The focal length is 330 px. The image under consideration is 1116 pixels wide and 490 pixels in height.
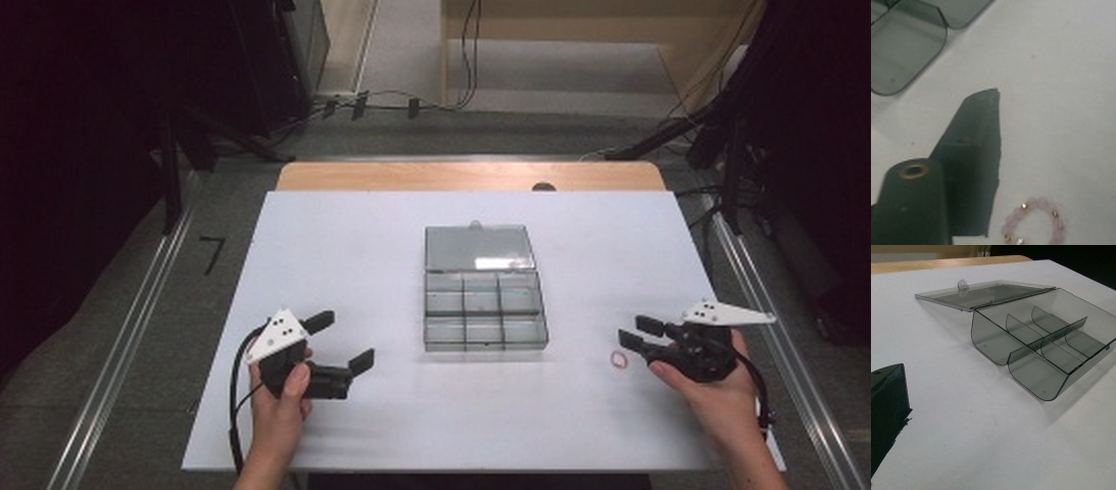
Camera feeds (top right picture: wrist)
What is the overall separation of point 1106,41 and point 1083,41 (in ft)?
0.04

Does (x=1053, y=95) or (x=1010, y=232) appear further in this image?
(x=1053, y=95)

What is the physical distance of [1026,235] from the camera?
5.33 inches

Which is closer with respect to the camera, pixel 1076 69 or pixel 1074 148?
pixel 1074 148

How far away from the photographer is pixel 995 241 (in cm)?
13.8

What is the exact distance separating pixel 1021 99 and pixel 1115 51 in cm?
5.9

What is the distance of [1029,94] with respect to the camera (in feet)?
0.58

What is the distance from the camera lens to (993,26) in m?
0.21

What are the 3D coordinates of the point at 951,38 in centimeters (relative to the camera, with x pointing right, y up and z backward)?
(-2.7, 5.5, -22.0)

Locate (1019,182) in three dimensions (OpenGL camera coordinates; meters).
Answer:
(0.012, -0.027, -0.150)

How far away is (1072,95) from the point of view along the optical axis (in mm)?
167

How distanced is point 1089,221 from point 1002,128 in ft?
0.21

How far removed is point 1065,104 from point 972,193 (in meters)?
0.10

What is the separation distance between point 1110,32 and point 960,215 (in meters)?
0.15

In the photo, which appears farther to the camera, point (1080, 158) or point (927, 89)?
point (927, 89)

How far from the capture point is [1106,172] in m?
0.14

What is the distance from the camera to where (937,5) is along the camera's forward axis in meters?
0.20

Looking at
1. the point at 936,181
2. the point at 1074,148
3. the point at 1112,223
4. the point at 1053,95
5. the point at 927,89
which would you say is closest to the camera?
the point at 936,181

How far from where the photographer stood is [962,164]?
77 millimetres

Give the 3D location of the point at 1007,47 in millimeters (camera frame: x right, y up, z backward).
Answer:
(9, 46, -201)

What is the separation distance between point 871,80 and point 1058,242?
129 mm

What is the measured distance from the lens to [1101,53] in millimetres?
177

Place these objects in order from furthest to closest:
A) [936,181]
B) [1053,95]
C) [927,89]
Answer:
[927,89] > [1053,95] > [936,181]
